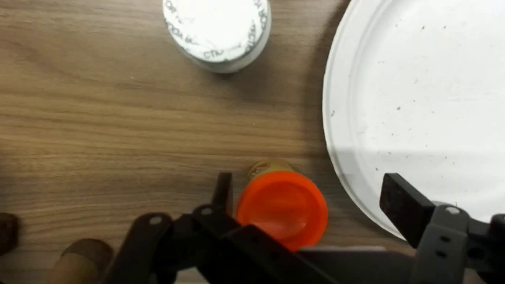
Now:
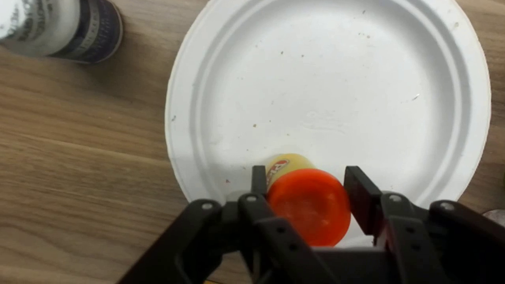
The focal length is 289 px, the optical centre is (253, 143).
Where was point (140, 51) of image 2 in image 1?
[279, 51]
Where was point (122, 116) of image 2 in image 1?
[266, 121]
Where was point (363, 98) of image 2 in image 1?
out of view
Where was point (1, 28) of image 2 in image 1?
[240, 45]
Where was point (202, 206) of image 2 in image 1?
on the gripper
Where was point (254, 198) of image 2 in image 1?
on the gripper
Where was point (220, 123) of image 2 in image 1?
[364, 111]
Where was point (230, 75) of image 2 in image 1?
[372, 60]
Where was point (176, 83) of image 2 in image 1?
[330, 77]
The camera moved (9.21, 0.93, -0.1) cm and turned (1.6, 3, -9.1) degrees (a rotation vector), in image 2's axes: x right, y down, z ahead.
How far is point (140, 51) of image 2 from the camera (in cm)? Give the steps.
Match in image 1: (279, 51)
Lens distortion: small
Corrected for the turn = (279, 51) rotated by (-1.6, -3, 9.1) degrees = (277, 64)
Parallax in x = 277 - 140 = 137 px
Pixels from centre = 277 - 253 = 24 px
Depth = (focal length × move right - pixels from centre × move ahead) / parallax = (289 × 9.21 - 24 × (-0.1)) / 137 = (2661.69 - (-2.4)) / 137 = 2664.09 / 137 = 19.4 cm
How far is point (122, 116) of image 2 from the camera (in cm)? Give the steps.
Match in image 1: (266, 121)
Lens distortion: small
Corrected for the turn = (266, 121) rotated by (-1.6, -3, 9.1) degrees = (254, 130)
Parallax in x = 254 - 122 = 132 px
Pixels from centre = 254 - 253 = 1 px
Depth = (focal length × move right - pixels from centre × move ahead) / parallax = (289 × 9.21 - 1 × (-0.1)) / 132 = (2661.69 - (-0.1)) / 132 = 2661.79 / 132 = 20.2 cm
